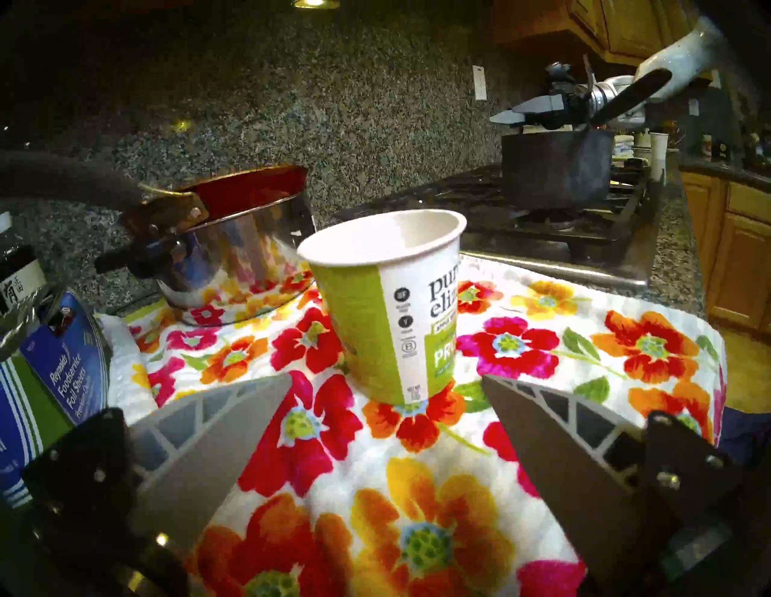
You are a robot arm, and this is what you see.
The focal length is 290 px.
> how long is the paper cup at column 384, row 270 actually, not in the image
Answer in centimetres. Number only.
11.1
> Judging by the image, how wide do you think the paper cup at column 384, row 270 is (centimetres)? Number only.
6.7
